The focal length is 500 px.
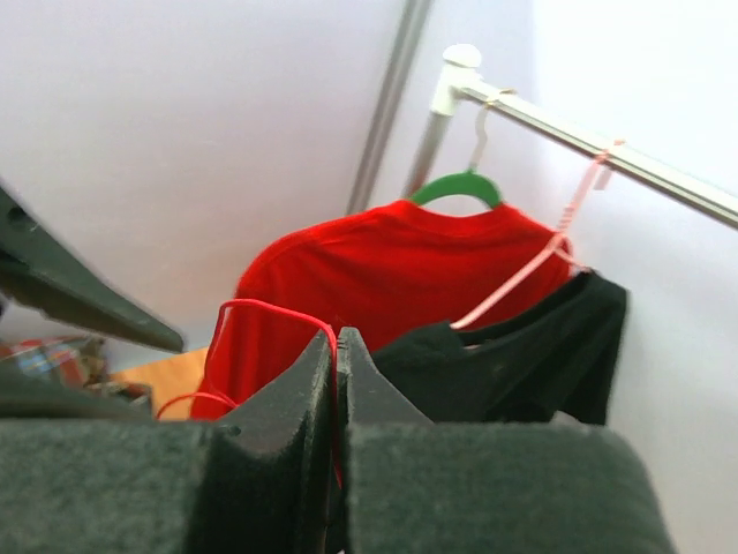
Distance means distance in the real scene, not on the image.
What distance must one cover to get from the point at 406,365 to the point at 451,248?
180 millimetres

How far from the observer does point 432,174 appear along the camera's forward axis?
0.797m

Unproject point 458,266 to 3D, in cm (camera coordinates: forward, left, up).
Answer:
(54.4, -9.7, 1.2)

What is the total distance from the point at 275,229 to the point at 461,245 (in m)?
0.408

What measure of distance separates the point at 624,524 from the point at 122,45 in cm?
64.8

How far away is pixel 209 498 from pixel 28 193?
668mm

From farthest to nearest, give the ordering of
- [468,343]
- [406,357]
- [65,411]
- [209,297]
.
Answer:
[209,297], [468,343], [406,357], [65,411]

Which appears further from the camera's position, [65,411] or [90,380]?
[90,380]

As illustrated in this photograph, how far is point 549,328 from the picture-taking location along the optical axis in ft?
1.639

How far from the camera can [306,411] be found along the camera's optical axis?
0.272 ft

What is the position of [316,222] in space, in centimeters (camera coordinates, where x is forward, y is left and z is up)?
(88.9, 9.5, 9.8)

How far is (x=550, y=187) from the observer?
652 millimetres

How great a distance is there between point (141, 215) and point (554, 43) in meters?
0.584

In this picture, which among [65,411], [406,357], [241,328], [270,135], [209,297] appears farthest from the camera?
[209,297]

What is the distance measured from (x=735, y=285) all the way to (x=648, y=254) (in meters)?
0.089

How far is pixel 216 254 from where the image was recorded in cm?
79.0

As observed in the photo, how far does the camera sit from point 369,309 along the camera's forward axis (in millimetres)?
533

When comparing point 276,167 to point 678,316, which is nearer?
point 678,316

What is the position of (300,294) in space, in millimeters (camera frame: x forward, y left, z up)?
(479, 66, -17)

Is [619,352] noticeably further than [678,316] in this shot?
Yes

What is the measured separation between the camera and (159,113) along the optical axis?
61.0 cm

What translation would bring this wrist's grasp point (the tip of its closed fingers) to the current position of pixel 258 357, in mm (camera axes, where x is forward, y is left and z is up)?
(341, 101, -61)

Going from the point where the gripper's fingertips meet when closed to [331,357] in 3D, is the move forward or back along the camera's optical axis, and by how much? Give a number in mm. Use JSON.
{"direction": "back", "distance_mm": 31}

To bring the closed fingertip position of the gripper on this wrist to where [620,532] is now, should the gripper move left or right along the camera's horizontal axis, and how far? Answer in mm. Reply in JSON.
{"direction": "right", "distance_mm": 24}

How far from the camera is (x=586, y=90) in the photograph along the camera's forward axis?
600mm

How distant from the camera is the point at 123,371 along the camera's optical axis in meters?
0.754

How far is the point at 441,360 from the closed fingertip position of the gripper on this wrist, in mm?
256
